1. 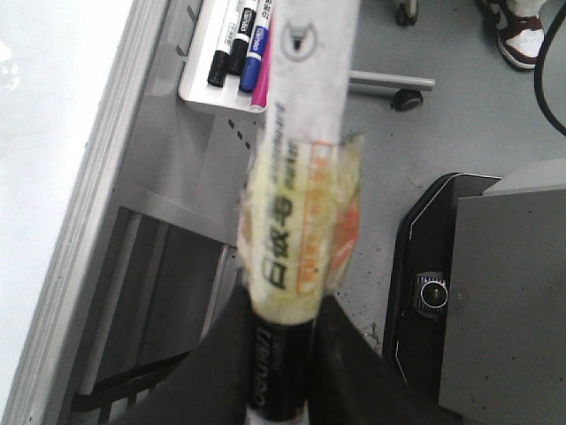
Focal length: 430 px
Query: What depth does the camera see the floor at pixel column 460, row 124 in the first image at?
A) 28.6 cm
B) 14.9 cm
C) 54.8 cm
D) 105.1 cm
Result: D) 105.1 cm
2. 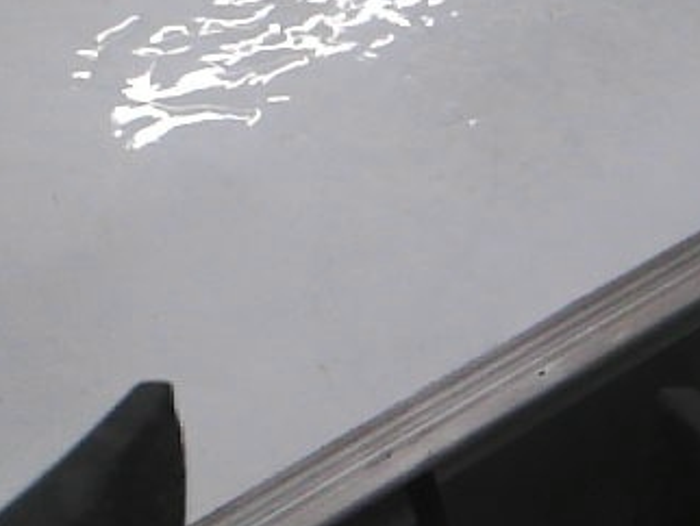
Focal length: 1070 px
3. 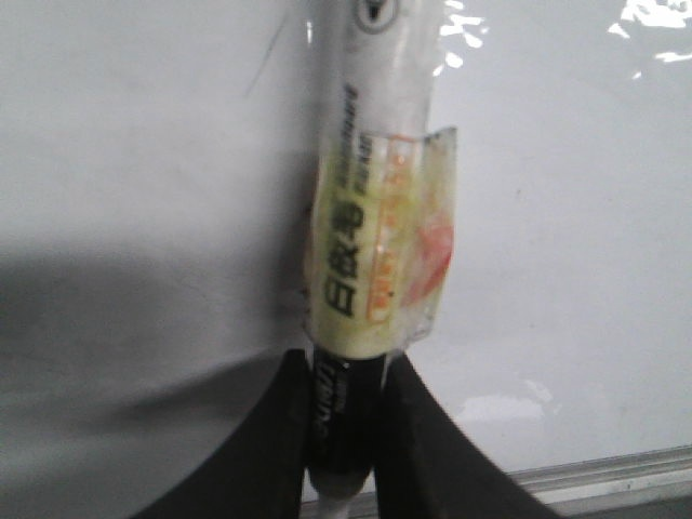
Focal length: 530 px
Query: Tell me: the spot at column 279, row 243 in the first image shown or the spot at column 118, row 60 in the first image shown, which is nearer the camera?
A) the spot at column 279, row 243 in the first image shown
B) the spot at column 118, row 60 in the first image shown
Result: A) the spot at column 279, row 243 in the first image shown
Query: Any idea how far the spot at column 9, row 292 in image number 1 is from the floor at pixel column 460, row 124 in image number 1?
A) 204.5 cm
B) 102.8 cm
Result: B) 102.8 cm
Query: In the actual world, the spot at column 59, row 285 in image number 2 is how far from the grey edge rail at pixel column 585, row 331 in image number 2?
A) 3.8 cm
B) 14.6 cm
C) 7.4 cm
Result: B) 14.6 cm
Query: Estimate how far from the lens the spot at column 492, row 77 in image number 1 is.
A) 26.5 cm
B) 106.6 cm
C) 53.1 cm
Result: B) 106.6 cm
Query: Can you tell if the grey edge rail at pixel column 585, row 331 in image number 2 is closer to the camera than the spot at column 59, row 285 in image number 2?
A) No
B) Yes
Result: A) No
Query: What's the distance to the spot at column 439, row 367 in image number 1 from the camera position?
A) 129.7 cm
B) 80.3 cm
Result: B) 80.3 cm
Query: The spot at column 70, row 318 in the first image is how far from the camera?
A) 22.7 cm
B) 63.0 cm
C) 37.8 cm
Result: A) 22.7 cm
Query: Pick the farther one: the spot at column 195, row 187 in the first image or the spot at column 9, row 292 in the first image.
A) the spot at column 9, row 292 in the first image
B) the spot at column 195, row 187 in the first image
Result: B) the spot at column 195, row 187 in the first image
